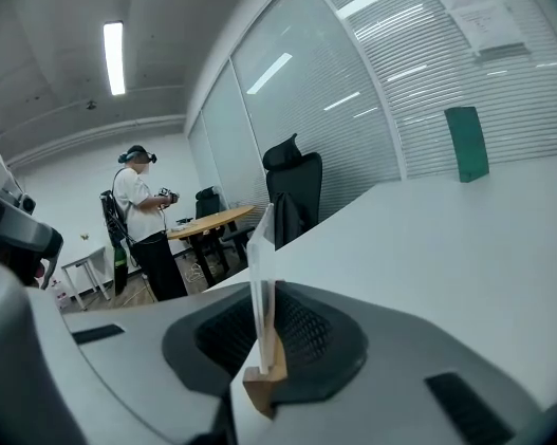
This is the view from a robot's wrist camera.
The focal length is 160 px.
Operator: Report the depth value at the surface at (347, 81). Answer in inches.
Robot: Around 26.3 in
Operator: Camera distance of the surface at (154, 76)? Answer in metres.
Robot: Around 1.849 m
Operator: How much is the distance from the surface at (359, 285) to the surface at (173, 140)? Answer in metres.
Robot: Around 4.068 m
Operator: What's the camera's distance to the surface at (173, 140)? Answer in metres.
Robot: Around 2.857 m
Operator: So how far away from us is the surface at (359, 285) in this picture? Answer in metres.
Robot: Around 0.210 m
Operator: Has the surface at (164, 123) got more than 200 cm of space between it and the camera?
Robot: Yes
